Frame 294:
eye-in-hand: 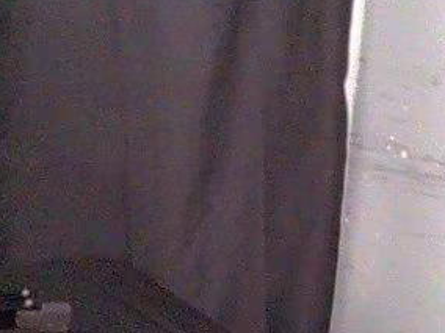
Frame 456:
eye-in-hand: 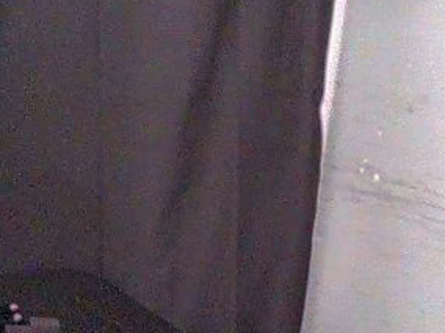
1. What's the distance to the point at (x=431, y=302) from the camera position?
The camera is 784 millimetres from the point at (x=431, y=302).
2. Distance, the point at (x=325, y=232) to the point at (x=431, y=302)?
It comes to 201 millimetres.
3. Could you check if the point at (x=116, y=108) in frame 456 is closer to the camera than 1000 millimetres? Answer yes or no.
yes
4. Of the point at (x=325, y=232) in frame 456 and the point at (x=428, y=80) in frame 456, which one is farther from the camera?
Looks like the point at (x=325, y=232) in frame 456.
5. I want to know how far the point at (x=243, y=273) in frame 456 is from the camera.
Somewhere near 934 millimetres.
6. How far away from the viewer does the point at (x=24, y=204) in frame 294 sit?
839 millimetres, roughly.
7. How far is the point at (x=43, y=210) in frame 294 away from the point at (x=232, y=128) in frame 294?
About 286 millimetres apart.
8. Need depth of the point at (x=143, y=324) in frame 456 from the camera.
725 millimetres, roughly.
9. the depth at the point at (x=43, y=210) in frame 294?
That's 851 millimetres.
